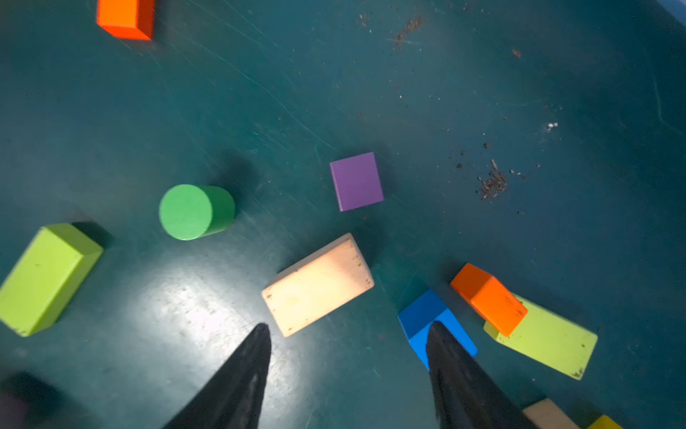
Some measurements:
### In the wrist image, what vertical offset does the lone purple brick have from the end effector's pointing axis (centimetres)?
up: 3.3

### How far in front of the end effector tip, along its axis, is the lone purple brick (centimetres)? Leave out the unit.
7.8

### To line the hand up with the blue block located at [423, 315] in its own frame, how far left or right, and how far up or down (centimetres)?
right: 5.0, down: 3.7

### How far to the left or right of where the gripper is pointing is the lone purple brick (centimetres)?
right: 0.8

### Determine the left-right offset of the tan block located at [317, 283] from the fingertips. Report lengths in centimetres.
left: 1.5

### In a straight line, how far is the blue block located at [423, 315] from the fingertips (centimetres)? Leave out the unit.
7.5

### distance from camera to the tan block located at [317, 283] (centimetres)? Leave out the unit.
13.5

